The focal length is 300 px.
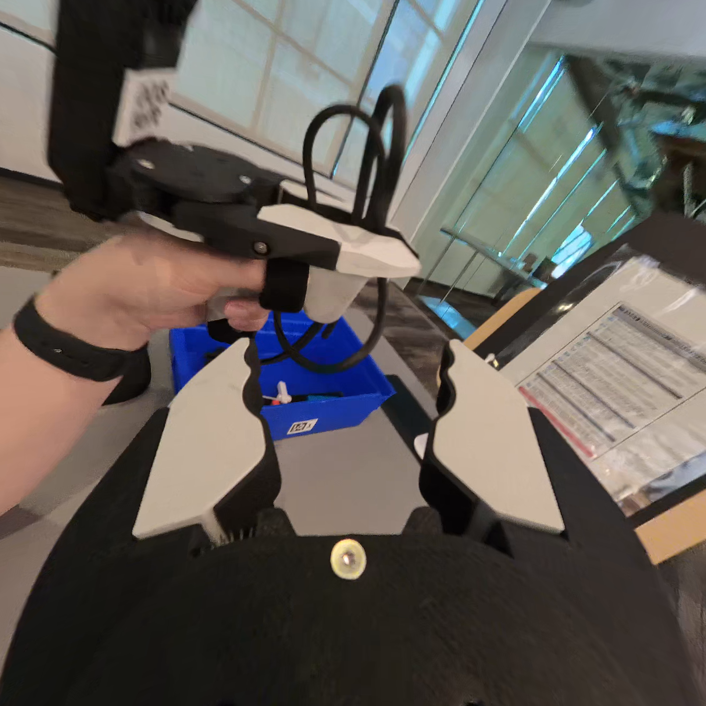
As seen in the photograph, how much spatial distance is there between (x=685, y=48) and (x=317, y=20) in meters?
2.382

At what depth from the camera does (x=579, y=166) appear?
181.41 inches

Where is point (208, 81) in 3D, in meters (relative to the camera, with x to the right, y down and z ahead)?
(-0.994, -1.866, 2.036)

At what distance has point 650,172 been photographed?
4283 mm

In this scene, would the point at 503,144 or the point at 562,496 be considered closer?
the point at 562,496

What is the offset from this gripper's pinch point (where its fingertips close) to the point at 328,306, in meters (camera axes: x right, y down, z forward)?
(-0.014, -0.021, 0.032)

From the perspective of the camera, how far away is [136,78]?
4.50 inches

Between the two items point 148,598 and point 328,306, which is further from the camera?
point 328,306

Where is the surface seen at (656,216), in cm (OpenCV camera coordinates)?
(47.3, -21.2, 46.1)

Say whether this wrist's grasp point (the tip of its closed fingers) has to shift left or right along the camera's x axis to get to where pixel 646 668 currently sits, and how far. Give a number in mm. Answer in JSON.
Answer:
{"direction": "right", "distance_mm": 43}

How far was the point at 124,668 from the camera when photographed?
39 mm

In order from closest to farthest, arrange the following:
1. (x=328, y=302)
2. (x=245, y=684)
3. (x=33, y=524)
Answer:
1. (x=245, y=684)
2. (x=328, y=302)
3. (x=33, y=524)

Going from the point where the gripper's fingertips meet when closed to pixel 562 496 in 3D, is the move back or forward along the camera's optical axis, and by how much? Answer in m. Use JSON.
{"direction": "back", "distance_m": 0.082}

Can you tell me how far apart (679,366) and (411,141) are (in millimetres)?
3423

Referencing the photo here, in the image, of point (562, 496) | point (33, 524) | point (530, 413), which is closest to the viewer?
point (562, 496)

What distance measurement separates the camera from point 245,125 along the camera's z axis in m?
2.294

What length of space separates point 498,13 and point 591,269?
363.5 cm

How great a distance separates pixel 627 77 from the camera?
2706mm

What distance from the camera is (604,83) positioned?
128.57 inches

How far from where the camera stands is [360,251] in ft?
0.483

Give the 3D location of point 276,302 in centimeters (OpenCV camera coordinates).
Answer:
(-4.2, -2.7, 16.1)

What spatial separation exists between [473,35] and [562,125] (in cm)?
216.2

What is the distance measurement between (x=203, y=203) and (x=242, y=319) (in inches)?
3.01

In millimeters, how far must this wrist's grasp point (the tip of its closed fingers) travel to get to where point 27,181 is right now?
2923

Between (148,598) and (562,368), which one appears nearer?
(148,598)

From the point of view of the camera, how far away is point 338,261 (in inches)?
5.77

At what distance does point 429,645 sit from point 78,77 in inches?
7.62
